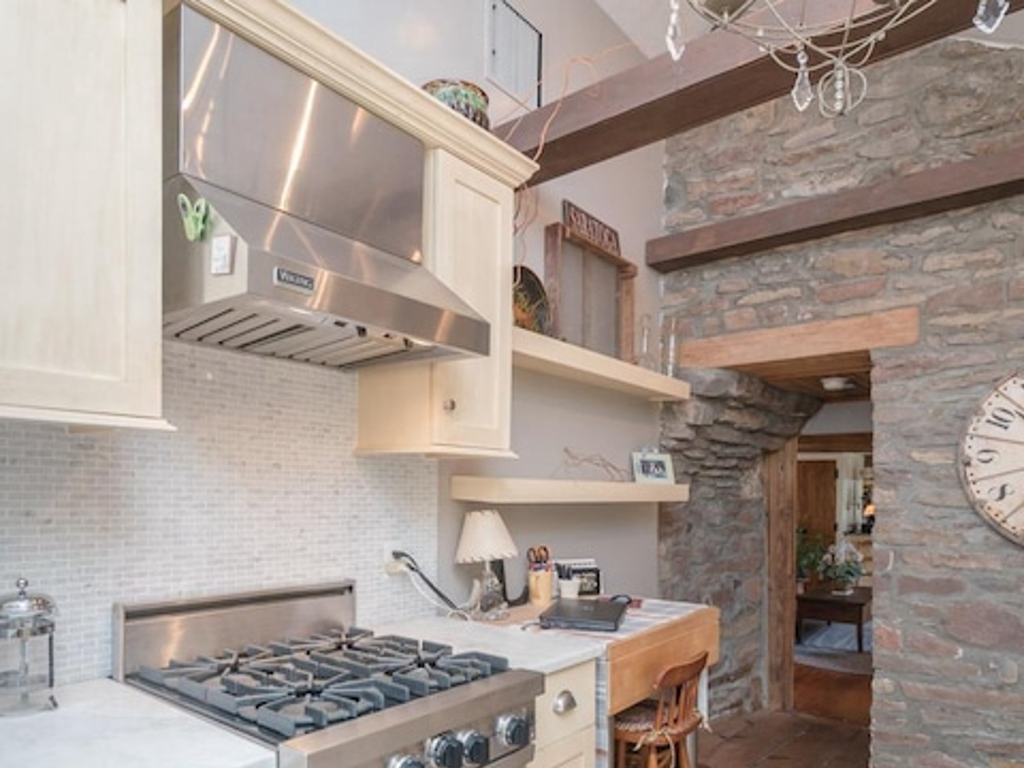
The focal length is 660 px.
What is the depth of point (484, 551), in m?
2.23
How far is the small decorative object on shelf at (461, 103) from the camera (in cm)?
188.6
